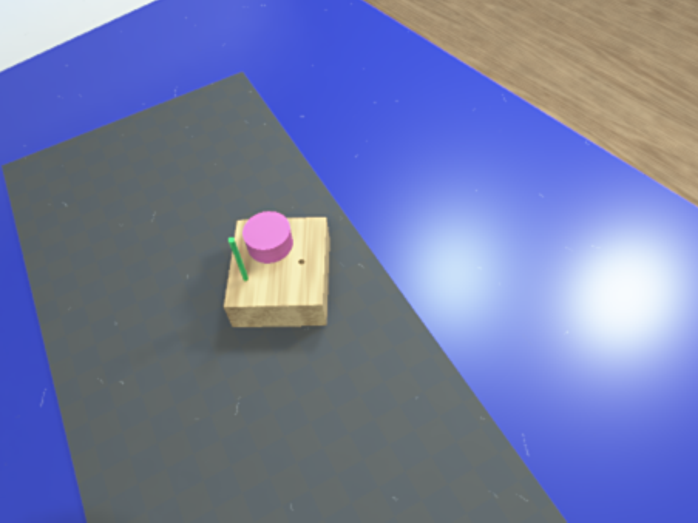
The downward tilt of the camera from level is 55 deg.
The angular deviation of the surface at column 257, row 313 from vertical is 1 deg.
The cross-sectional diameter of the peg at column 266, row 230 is 3.6 centimetres.
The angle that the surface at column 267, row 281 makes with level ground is 0 deg.
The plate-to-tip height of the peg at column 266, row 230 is 1.8 centimetres.
